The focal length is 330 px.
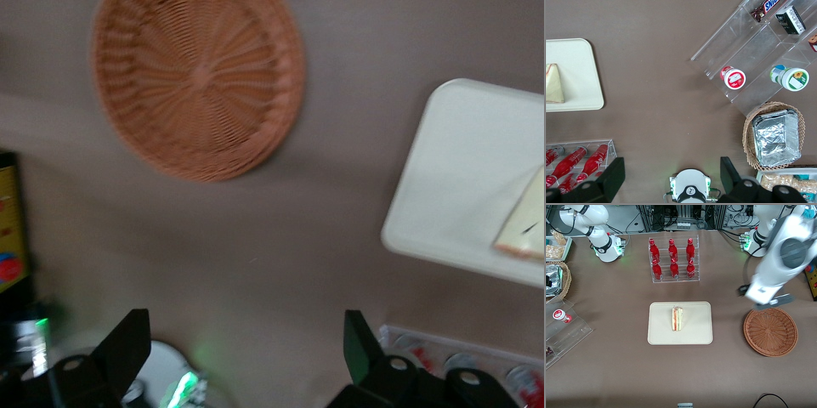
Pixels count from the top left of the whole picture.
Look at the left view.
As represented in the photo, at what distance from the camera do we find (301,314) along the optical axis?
61.6 centimetres

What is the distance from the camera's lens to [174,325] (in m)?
0.672

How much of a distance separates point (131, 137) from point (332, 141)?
300 millimetres

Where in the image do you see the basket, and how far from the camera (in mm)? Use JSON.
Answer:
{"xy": [199, 84], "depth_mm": 485}

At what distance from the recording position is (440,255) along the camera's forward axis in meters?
0.532

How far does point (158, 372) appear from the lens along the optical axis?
63.3 centimetres

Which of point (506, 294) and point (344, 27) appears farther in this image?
point (506, 294)

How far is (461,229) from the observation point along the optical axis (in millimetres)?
512

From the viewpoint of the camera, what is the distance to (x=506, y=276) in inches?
20.78

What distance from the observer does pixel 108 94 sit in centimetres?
47.2

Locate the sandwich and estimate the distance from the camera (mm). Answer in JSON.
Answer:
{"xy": [523, 225], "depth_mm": 489}

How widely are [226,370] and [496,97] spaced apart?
68.3 centimetres

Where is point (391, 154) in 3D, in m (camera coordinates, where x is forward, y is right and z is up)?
(0.490, 0.174, 0.081)

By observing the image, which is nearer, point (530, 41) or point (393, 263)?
point (530, 41)

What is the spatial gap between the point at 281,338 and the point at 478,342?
354 millimetres

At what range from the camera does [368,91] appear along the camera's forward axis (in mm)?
464

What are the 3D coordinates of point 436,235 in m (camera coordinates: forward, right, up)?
(0.521, 0.257, -0.044)

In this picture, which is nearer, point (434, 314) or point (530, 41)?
point (530, 41)

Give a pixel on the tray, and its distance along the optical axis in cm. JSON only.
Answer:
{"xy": [459, 170], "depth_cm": 48.1}

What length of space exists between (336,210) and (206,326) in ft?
1.165
